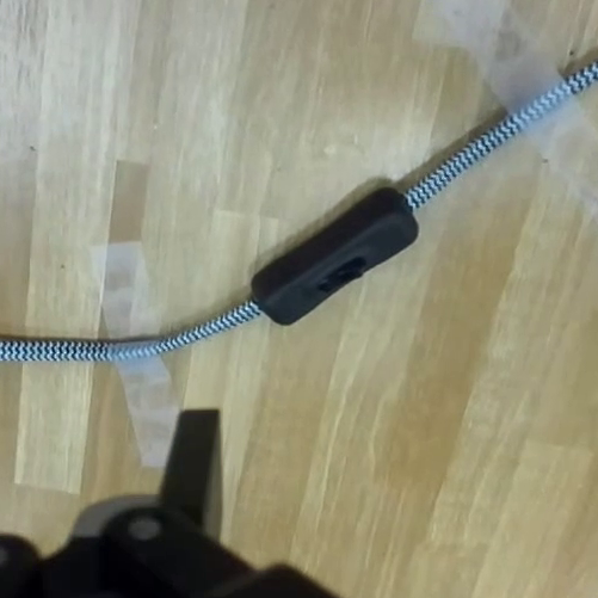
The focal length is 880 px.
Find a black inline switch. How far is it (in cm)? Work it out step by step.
Pixel: (371, 232)
Opposite edges: (258, 306), (409, 206)
Size in the image = √((409 − 258)² + (306 − 206)²) = 181 px
Physical size ≈ 5.9 cm
Distance from the camera = focal length × physical size / size in the image = 880 × 5.9 / 181 = 28.7 cm
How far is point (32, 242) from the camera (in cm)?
29.7
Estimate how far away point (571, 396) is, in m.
0.32
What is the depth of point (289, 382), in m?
0.32
